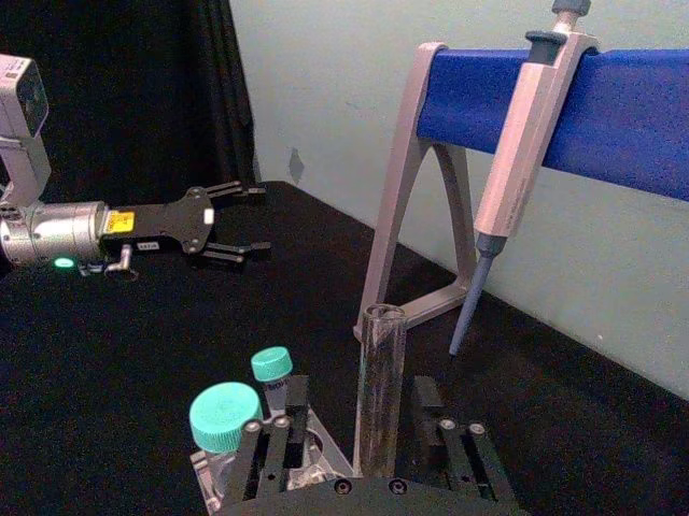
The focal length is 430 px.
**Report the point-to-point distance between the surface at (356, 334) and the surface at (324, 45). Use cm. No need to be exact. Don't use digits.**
Forty-six centimetres.

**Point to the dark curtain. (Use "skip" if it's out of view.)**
(163, 87)

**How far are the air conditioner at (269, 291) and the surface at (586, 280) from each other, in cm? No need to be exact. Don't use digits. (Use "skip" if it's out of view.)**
skip

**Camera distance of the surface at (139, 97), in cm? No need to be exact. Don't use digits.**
Eighty-seven centimetres.

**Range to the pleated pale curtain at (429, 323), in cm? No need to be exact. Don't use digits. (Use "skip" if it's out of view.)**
skip

